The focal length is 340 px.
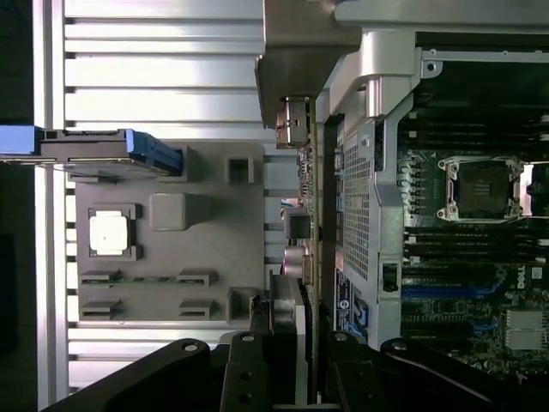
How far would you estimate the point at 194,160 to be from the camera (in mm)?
379

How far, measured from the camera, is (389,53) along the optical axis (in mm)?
227

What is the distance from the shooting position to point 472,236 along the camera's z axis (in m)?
0.38

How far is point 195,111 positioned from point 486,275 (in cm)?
38.5

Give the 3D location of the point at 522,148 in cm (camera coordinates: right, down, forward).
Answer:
(28.0, -7.0, 37.6)

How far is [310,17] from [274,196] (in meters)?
0.31

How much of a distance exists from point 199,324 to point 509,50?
1.286ft

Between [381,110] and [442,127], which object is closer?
[381,110]

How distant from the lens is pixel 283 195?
399 mm

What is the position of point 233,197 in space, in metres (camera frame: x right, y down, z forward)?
(-0.046, -0.014, 0.393)

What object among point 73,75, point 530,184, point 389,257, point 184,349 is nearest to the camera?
point 184,349

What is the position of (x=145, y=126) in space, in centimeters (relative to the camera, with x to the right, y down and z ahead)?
(-15.1, -9.8, 39.6)

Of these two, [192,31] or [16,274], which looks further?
[16,274]

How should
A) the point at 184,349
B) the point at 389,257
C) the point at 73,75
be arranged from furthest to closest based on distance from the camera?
the point at 73,75 > the point at 389,257 > the point at 184,349

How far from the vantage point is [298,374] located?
0.11 m

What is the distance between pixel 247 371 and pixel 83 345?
40.5cm

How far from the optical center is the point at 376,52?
0.23 metres

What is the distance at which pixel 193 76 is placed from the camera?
0.39 m

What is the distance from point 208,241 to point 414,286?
0.24m

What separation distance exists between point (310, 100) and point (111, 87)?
1.151 ft

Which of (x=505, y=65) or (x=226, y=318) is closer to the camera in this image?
(x=505, y=65)

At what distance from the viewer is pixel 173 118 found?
0.40m

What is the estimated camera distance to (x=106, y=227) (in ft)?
1.23
